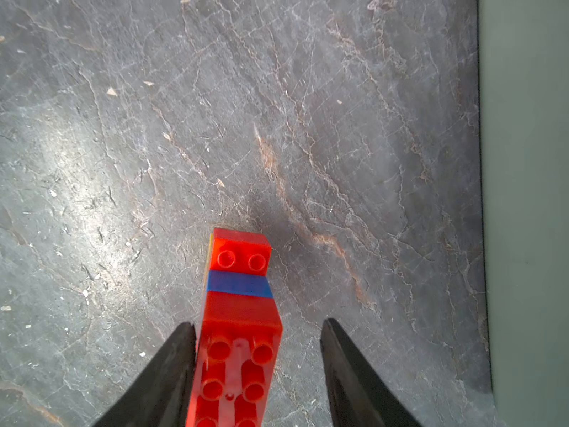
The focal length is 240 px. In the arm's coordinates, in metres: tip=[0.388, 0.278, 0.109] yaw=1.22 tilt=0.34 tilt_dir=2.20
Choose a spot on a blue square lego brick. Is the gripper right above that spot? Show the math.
Blue square lego brick: pixel (227, 282)
Going straight down, the gripper lands at: (258, 343)
Error right in the image ≈ -0.011 m
Error up in the image ≈ 0.014 m
Image right, in the arm's axes = (cos(yaw), sin(yaw)) = (cos(1.22), sin(1.22)) = (0.344, 0.939)
Image up, in the arm's axes = (-sin(yaw), cos(yaw)) = (-0.939, 0.344)
Move = error right × image right + error up × image up = -0.011 × (0.344, 0.939) + 0.014 × (-0.939, 0.344) = (-0.017, -0.006) m
Goal = tip + move = (0.388, 0.278) + (-0.017, -0.006) = (0.371, 0.272) m
Length of the move = √((-0.017)² + (-0.006)²) = 0.018 m
Lined up (within 0.02 m)? 0.018 < 0.02, so yes
